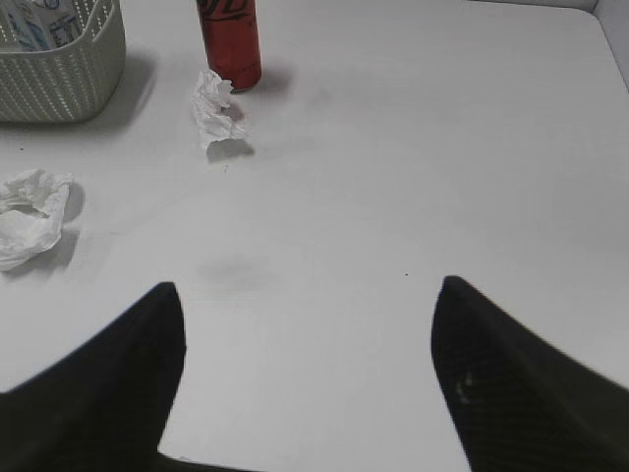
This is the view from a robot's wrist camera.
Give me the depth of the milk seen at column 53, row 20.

48.6 centimetres

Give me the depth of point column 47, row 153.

46.2 centimetres

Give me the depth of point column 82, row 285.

37.2 centimetres

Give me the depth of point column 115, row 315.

35.7 centimetres

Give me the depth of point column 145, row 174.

44.3 centimetres

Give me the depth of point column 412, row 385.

32.2 centimetres

